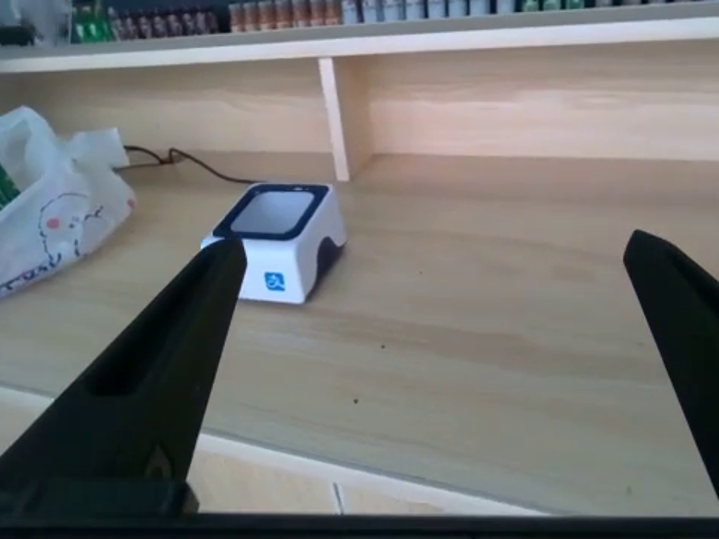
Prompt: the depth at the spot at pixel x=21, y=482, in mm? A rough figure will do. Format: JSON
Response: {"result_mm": 65}

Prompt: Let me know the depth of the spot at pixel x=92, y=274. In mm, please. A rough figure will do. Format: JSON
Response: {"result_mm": 538}

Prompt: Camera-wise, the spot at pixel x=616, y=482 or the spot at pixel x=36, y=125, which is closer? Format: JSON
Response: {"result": "spot at pixel x=616, y=482"}

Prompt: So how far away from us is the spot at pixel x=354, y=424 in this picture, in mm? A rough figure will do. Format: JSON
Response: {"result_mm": 322}

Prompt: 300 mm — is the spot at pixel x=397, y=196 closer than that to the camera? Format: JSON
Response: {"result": false}

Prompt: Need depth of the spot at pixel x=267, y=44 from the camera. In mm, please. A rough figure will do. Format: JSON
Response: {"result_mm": 604}

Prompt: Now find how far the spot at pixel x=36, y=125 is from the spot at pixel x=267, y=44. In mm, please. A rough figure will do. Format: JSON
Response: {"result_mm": 296}

